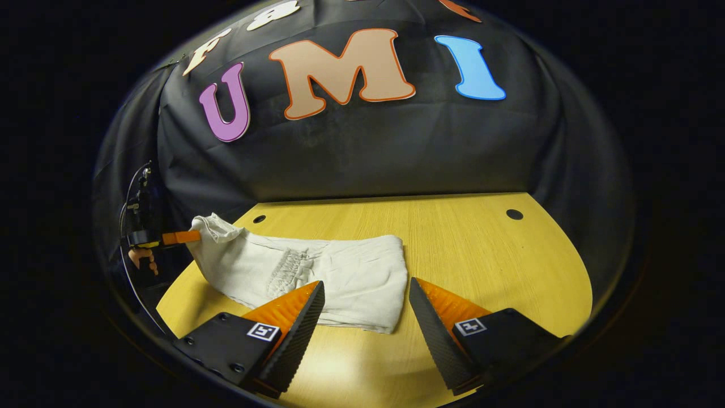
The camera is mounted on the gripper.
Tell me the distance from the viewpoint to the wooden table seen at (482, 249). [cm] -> 32.0 centimeters
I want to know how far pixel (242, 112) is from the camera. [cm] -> 39.6 centimeters
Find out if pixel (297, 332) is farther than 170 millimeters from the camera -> no
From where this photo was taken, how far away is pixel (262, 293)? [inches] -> 10.7 inches
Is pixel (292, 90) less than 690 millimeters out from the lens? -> yes
